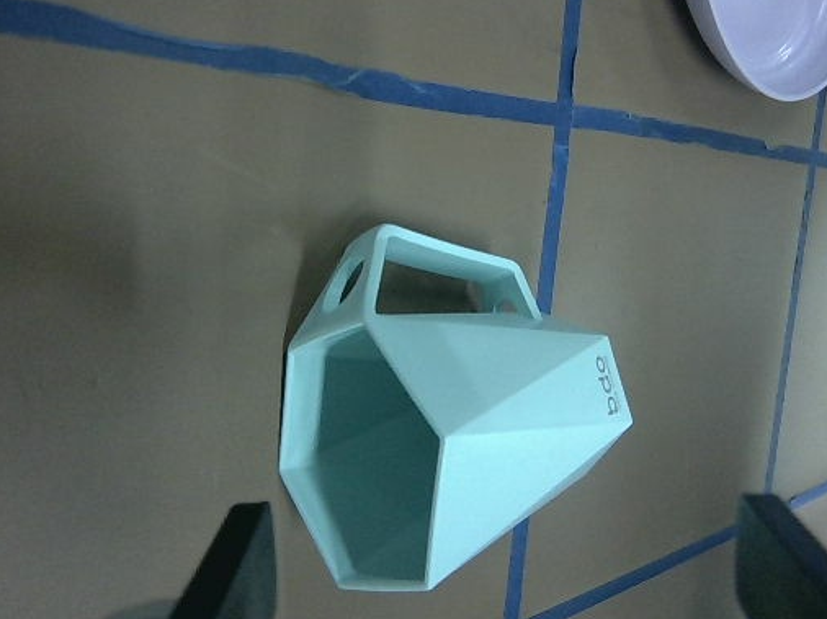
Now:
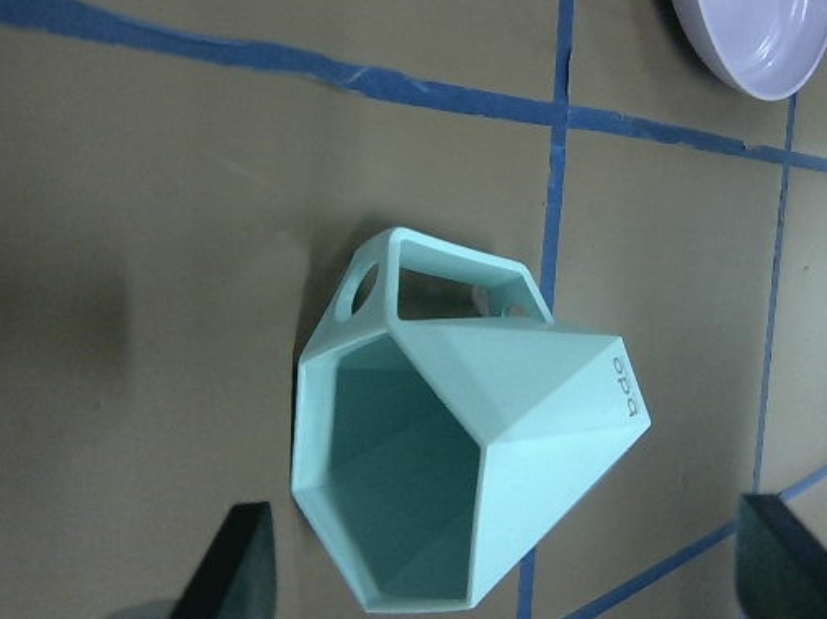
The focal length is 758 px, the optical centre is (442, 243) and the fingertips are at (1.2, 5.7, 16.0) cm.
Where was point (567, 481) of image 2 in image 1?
[535, 474]
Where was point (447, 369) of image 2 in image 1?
[416, 363]
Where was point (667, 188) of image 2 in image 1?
[678, 188]
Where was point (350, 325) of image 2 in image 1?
[334, 317]
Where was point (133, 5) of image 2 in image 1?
[132, 15]
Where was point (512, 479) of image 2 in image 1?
[474, 470]
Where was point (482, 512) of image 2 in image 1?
[441, 501]
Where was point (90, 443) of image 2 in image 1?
[88, 417]
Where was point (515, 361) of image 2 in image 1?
[486, 357]
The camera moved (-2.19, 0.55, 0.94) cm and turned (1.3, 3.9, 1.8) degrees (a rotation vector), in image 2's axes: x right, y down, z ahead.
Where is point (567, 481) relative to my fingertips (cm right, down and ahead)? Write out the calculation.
Same point in image 1: (535, 474)
Lens distortion: small
With the camera's turn undone = (535, 474) rotated by (-1.3, -3.9, -1.8) degrees = (491, 489)
Disparity in x = 491 - 567 = -76 px
Pixels from centre = 491 - 442 = 49 px
Depth = (focal length * move right - pixels from centre * move ahead) / disparity = (758 * (-2.19) - 49 * 0.94) / (-76) = (-1660.02 - 46.06) / (-76) = -1706.08 / (-76) = 22.4 cm
Right of the camera = (x - centre x) * depth / focal length = (567 - 442) * 22.4 / 758 = 3.7 cm
Down from the camera = (y - centre y) * depth / focal length = (481 - 243) * 22.4 / 758 = 7.0 cm
Offset = (right, down, depth) - fingertips = (3.7, 7.0, 22.4) - (1.2, 5.7, 16.0) = (2.5, 1.3, 6.4) cm
If I closed now, would that point be between the fingertips? no
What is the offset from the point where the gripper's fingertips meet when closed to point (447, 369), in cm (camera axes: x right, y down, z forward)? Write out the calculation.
Same point in image 1: (416, 363)
Lens distortion: small
With the camera's turn undone = (416, 363) rotated by (-1.3, -3.9, -1.8) degrees = (368, 383)
Disparity in x = 368 - 447 = -79 px
Pixels from centre = 368 - 442 = -74 px
Depth = (focal length * move right - pixels from centre * move ahead) / disparity = (758 * (-2.19) - (-74) * 0.94) / (-79) = (-1660.02 - (-69.56)) / (-79) = -1590.46 / (-79) = 20.1 cm
Right of the camera = (x - centre x) * depth / focal length = (447 - 442) * 20.1 / 758 = 0.1 cm
Down from the camera = (y - centre y) * depth / focal length = (369 - 243) * 20.1 / 758 = 3.3 cm
Offset = (right, down, depth) - fingertips = (0.1, 3.3, 20.1) - (1.2, 5.7, 16.0) = (-1.1, -2.4, 4.1) cm
If I closed now, would that point be between the fingertips? no
